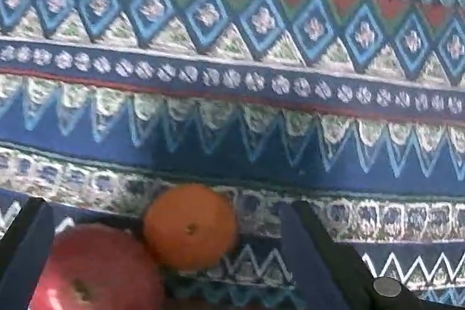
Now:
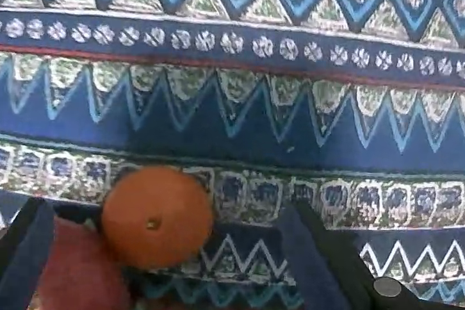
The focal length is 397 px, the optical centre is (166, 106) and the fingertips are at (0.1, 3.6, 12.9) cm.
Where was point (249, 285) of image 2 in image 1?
[264, 288]
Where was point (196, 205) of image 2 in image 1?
[221, 218]
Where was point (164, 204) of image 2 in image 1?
[194, 217]
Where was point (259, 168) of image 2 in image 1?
[274, 188]
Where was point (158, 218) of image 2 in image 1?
[189, 229]
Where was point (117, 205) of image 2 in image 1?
[155, 217]
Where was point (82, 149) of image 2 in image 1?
[124, 168]
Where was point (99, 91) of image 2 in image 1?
[139, 120]
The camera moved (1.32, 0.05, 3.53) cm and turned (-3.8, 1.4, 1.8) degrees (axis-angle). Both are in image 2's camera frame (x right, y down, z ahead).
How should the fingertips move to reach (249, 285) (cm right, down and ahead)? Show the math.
Match in image 1: (264, 288)
Lens distortion: too large to triangulate
Depth by eye ≈ 17.7 cm
Right of the camera ≈ 4.1 cm
Down from the camera ≈ 8.8 cm
Offset = (right, down, depth) - fingertips = (4.1, 8.8, 17.7) - (0.1, 3.6, 12.9) = (4.0, 5.2, 4.8) cm
Between the fingers? no
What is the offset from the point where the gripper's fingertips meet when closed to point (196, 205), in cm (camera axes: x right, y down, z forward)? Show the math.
Match in image 1: (221, 218)
Lens distortion: too large to triangulate
Depth by eye ≈ 15.7 cm
Right of the camera = (x - centre x) * depth / focal length = (196 - 166) * 15.7 / 397 = 1.2 cm
Down from the camera = (y - centre y) * depth / focal length = (205 - 106) * 15.7 / 397 = 3.9 cm
Offset = (right, down, depth) - fingertips = (1.2, 3.9, 15.7) - (0.1, 3.6, 12.9) = (1.1, 0.3, 2.8) cm
Between the fingers? no
